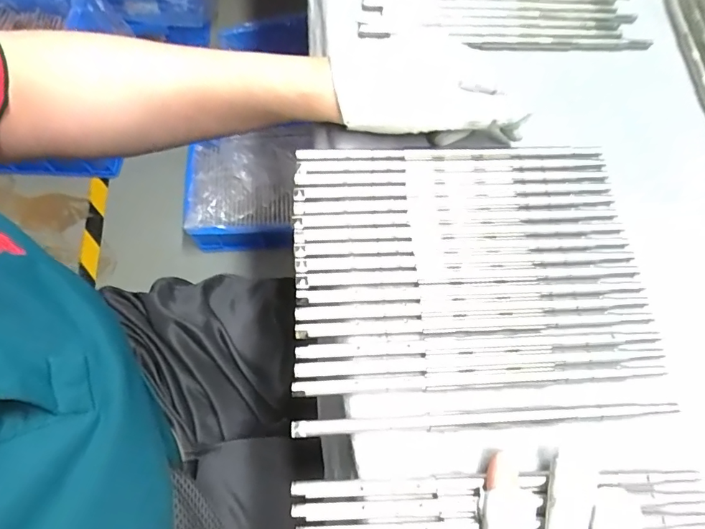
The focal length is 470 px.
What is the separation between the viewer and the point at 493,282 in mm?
286

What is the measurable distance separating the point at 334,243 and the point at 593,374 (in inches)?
6.63

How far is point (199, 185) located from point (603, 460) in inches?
36.87

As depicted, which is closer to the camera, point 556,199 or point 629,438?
point 629,438

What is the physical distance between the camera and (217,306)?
0.46 m

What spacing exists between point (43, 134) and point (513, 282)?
302mm

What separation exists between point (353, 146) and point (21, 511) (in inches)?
10.02

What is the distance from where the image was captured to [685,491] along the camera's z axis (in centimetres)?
24.3

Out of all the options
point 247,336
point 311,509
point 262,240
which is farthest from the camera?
point 262,240

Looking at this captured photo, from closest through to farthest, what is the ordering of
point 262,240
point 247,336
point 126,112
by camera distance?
point 126,112, point 247,336, point 262,240

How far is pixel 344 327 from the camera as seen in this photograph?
0.888ft

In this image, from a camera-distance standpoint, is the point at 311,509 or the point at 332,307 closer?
the point at 311,509

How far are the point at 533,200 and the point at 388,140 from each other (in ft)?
0.35

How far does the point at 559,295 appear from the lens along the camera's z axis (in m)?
0.29

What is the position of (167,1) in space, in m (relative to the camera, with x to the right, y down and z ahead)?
(-0.428, -0.610, 1.087)

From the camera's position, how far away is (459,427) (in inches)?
9.95

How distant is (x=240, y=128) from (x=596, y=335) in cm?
26.3

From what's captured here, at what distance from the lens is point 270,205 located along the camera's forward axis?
99.1 centimetres

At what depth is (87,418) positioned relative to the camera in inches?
7.76

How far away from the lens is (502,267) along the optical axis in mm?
290

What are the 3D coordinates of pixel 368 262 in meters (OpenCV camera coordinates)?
(0.010, -0.001, 0.288)

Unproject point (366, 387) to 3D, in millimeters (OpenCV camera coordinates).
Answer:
(8, 68, 259)

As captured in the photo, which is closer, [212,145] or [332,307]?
[332,307]
